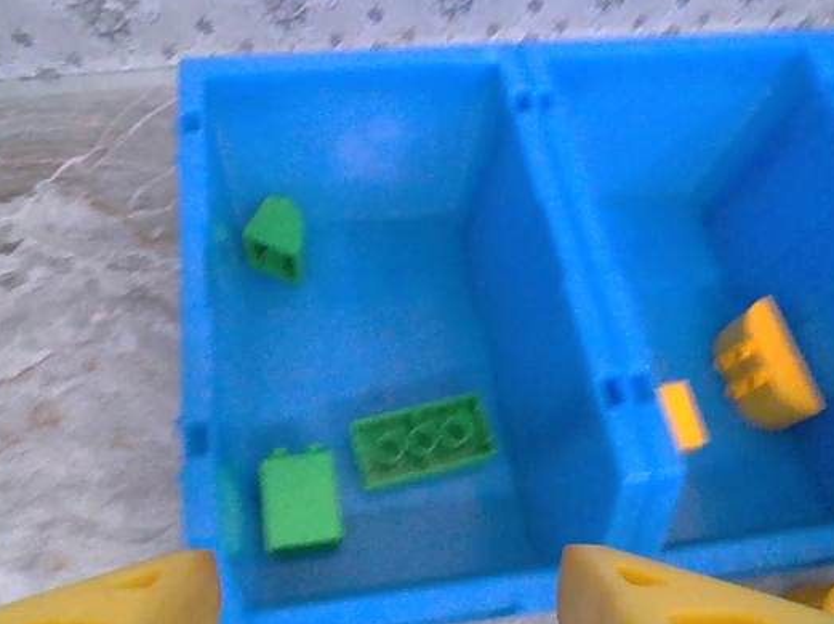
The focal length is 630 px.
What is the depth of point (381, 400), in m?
0.33
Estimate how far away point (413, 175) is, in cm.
34.2
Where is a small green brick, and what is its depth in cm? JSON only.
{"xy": [300, 498], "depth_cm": 27.2}
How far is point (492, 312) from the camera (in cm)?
33.1
